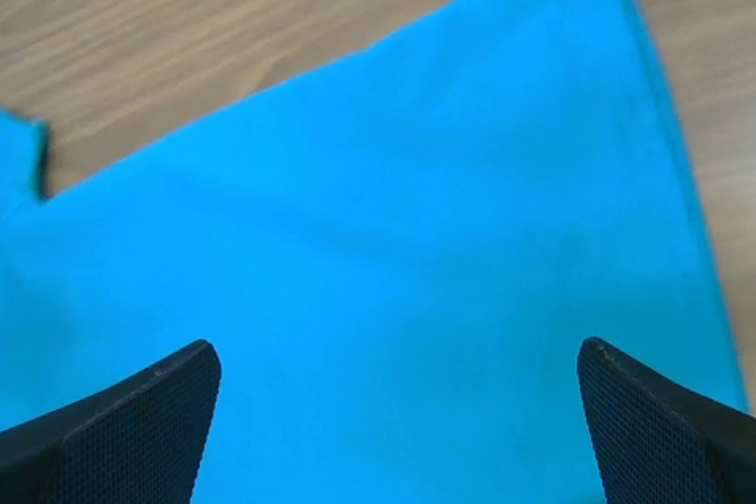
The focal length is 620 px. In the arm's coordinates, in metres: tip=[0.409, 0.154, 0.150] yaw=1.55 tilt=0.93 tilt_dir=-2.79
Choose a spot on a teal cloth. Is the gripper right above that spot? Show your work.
Teal cloth: pixel (395, 236)
Where the gripper would land: (538, 310)
Gap right in the picture ~ -0.067 m
Gap up in the picture ~ 0.033 m
Picture right, in the arm's axes = (cos(yaw), sin(yaw)) = (cos(1.55), sin(1.55)) = (0.021, 1.000)
Picture up, in the arm's axes = (-sin(yaw), cos(yaw)) = (-1.000, 0.021)
Move = gap right * picture right + gap up * picture up = -0.067 * (0.021, 1.000) + 0.033 * (-1.000, 0.021) = (-0.034, -0.066) m
Target = tip + move = (0.409, 0.154) + (-0.034, -0.066) = (0.375, 0.088) m
Length of the move = sqrt((-0.034)**2 + (-0.066)**2) = 0.074 m
Lined up (within 0.02 m)? 0.074 >= 0.02, so no
